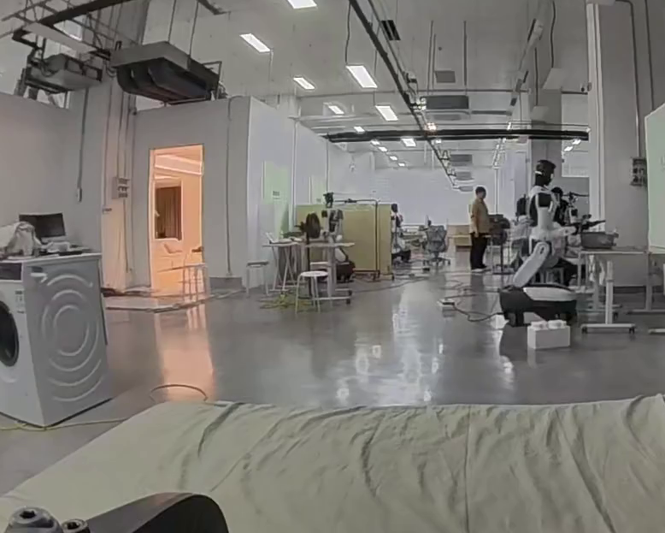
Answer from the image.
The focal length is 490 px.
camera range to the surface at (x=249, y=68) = 779.4 centimetres
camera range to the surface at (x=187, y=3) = 691.6 centimetres
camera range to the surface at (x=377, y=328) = 470.0 centimetres
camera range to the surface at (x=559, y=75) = 663.3 centimetres
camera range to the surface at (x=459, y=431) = 104.3 centimetres
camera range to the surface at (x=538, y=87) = 701.2 centimetres
